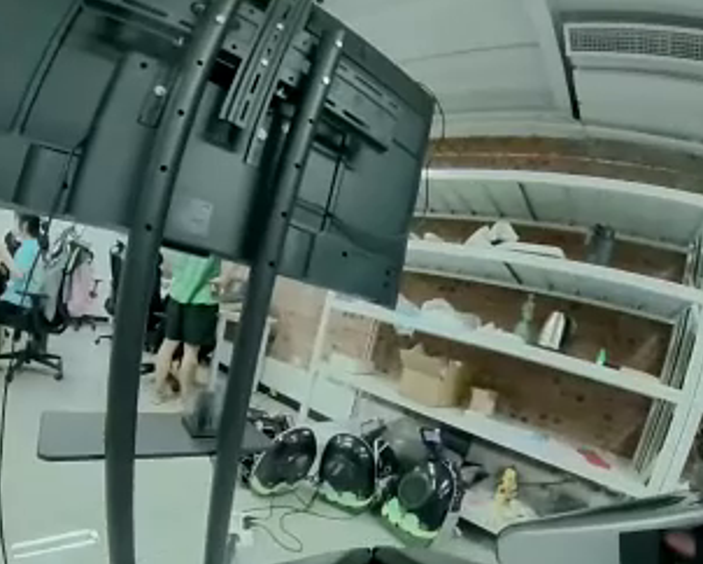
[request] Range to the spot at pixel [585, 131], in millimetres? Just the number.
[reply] 2113
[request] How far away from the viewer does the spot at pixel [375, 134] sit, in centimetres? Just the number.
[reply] 82.0
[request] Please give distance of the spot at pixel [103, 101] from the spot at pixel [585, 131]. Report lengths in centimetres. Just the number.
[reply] 259.4
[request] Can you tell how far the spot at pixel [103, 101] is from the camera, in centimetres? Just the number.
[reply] 53.9
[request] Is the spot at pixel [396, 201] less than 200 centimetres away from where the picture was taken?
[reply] Yes.
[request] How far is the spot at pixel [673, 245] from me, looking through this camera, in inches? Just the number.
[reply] 65.8
